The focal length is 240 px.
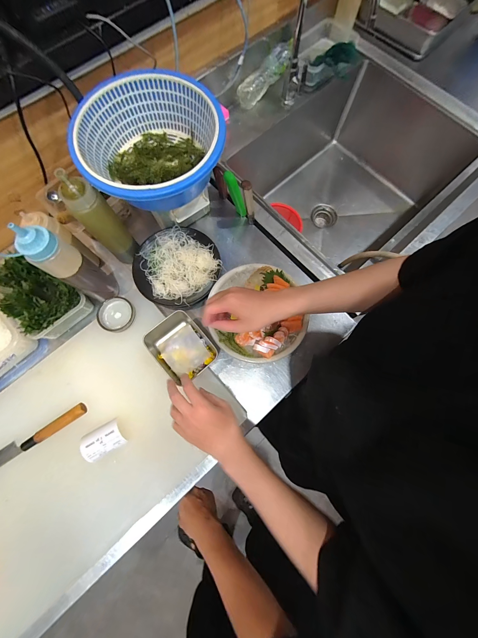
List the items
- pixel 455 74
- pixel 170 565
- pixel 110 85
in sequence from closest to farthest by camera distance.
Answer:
pixel 110 85 < pixel 455 74 < pixel 170 565

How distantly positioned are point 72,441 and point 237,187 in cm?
66.6

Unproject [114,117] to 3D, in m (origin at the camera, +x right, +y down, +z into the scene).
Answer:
(-0.260, -0.419, 0.507)

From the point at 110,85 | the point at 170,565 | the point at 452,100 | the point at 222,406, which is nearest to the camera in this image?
the point at 222,406

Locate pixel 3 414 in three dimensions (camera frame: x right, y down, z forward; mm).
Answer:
(-490, 198, 507)

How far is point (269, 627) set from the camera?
33.8 centimetres

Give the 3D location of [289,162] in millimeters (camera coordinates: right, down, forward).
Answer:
(220, -676, 1052)

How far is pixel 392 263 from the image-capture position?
0.371 metres

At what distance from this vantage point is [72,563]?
46.0cm

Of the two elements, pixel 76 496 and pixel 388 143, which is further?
pixel 388 143

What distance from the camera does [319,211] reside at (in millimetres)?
1013

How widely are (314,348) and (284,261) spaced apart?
0.237 meters

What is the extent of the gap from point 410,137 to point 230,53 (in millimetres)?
763

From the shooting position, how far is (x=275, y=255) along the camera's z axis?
0.635 metres

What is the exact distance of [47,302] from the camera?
54.0 centimetres

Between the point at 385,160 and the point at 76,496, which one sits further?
the point at 385,160

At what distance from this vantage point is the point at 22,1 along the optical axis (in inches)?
15.65

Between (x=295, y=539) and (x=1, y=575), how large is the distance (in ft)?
1.805

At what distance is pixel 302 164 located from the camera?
3.599 feet

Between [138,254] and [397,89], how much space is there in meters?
1.031

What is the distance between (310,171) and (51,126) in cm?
91.3

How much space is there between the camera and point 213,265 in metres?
0.592

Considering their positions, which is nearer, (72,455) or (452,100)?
(72,455)
